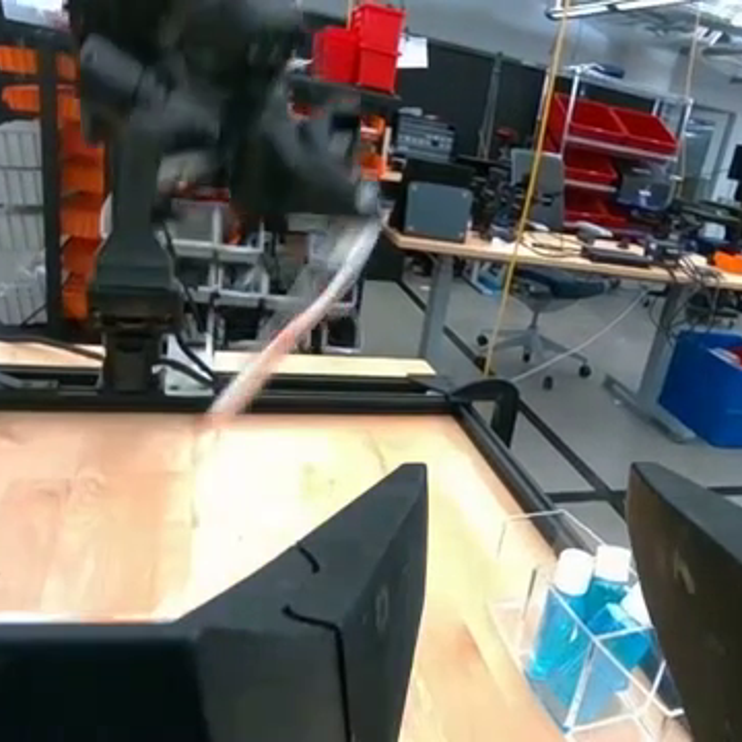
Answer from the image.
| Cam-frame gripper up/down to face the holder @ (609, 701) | down |
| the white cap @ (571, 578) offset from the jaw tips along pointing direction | 25.4 cm |
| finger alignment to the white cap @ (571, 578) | right 5.8 cm, then down 21.3 cm |
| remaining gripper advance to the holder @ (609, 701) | 22.9 cm |
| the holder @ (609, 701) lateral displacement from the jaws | right 8.3 cm |
